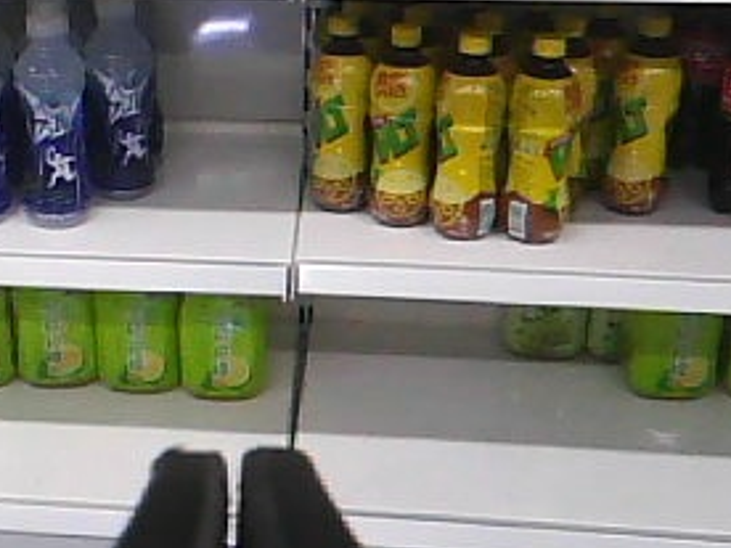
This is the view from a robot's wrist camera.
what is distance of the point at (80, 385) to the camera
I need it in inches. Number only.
59.8
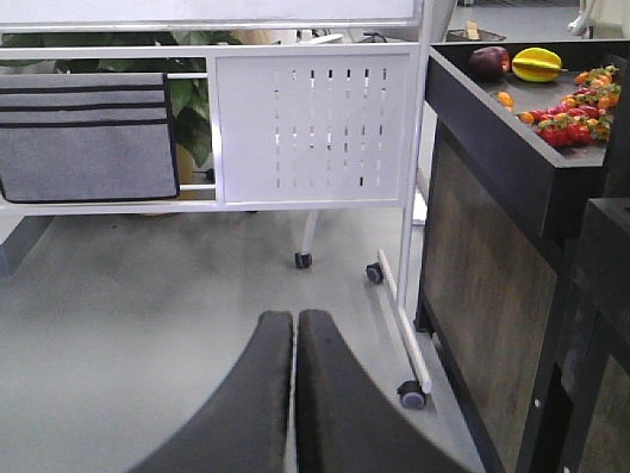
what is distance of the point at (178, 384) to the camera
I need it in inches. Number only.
55.3
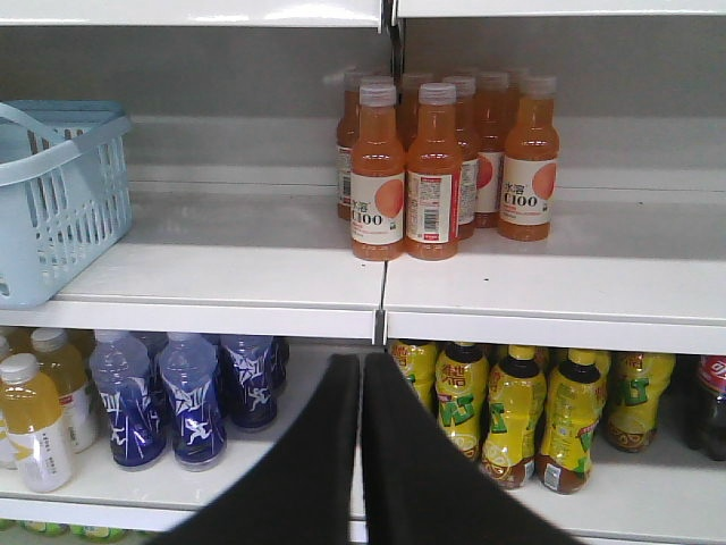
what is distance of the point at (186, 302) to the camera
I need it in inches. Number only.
22.9
